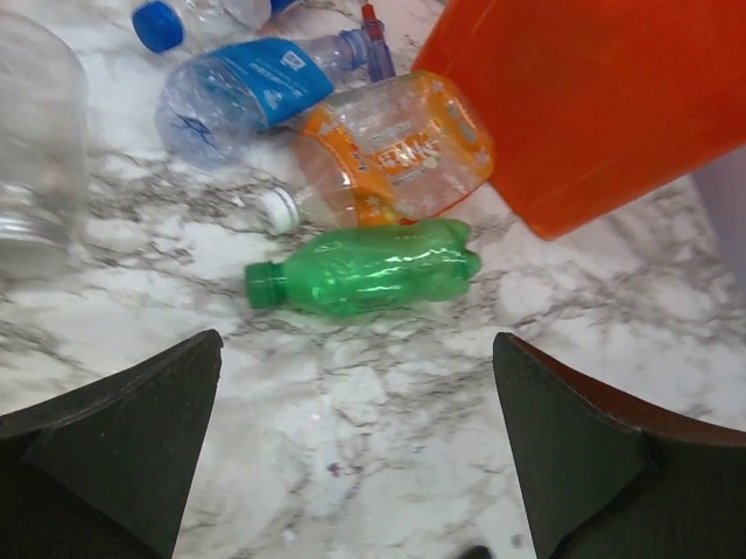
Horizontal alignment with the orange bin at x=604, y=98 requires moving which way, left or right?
right
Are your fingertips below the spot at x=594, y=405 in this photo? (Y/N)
N
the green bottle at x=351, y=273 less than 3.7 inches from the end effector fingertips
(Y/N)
N
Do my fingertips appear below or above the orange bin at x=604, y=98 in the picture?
below
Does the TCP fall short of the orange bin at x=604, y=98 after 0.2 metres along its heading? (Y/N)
Y
